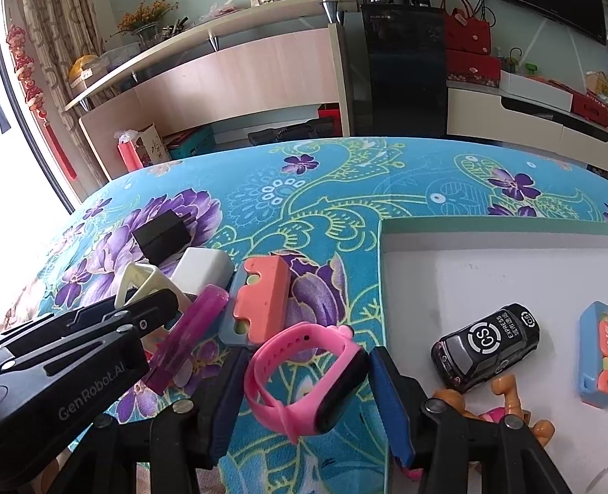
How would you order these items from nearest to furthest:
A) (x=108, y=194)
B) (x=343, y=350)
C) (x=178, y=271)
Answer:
(x=343, y=350)
(x=178, y=271)
(x=108, y=194)

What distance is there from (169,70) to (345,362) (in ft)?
5.460

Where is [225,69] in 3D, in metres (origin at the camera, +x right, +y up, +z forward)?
(-0.389, 0.912, 1.168)

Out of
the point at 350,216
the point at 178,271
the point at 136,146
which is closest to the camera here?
the point at 178,271

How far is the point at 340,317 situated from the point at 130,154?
1406 mm

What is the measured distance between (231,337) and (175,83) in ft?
5.234

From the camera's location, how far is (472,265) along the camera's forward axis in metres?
0.177

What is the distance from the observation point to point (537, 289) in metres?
0.148

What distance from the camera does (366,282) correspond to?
0.615 ft

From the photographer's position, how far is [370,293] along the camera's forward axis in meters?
0.180

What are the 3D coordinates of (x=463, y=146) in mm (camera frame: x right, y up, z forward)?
(202, 135, 301)

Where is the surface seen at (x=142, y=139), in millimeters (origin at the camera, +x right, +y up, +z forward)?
(-781, 552, 1139)

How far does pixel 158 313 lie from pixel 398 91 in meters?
1.185

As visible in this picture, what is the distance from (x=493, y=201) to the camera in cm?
22.3

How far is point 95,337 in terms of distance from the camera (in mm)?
85

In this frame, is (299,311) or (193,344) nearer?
(193,344)

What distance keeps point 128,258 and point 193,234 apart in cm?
8.2

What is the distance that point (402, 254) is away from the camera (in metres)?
0.196

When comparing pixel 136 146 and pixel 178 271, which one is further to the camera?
pixel 136 146

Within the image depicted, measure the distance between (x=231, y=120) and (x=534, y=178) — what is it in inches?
64.59

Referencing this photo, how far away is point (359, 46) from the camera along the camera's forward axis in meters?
1.078

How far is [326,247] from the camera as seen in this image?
21.8 cm
